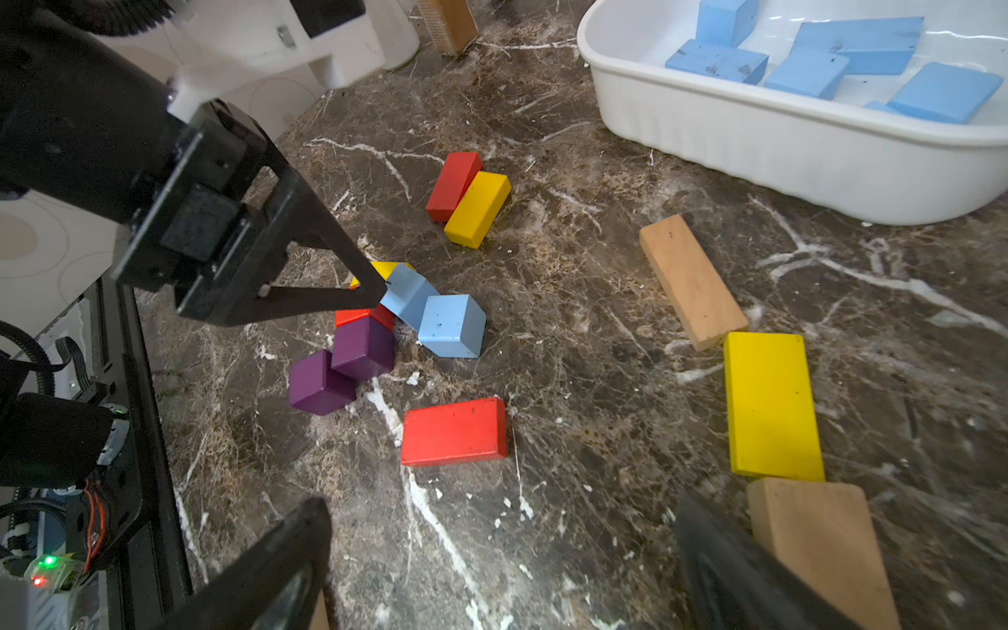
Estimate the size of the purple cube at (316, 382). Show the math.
Actual size ≈ 3.9 cm
Opposite edges: (304, 358), (331, 412)
Apparent size = √((331 - 304)² + (412 - 358)²) = 60 px
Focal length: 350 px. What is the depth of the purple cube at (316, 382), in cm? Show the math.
Depth = focal length · actual size / apparent size = 350 · 3.9 / 60 = 22.8 cm
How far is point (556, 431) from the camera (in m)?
0.20
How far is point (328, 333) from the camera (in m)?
0.29
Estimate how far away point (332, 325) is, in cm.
29.3
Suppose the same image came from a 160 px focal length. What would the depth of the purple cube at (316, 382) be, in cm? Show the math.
Depth = focal length · actual size / apparent size = 160 · 3.9 / 60 = 10.4 cm
